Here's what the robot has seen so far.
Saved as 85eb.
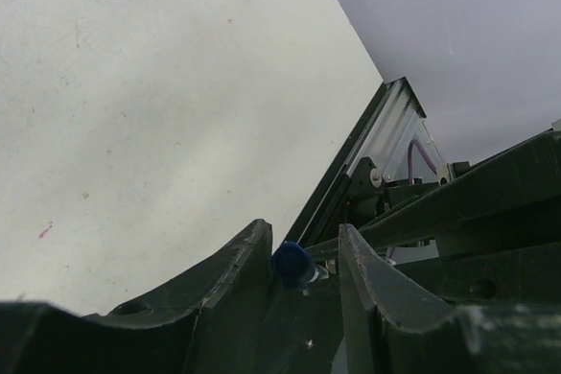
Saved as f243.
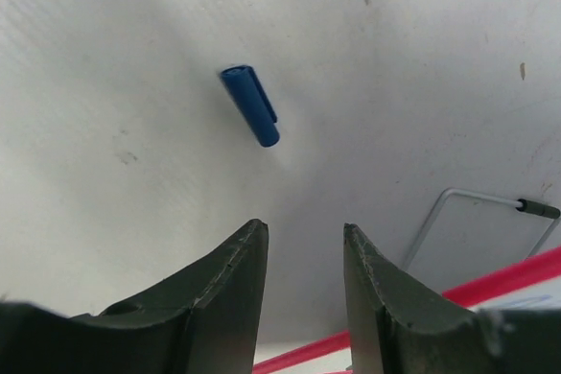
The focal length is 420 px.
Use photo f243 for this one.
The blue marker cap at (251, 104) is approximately 0.014m in width.
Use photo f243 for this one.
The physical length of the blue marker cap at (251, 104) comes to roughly 0.042m.
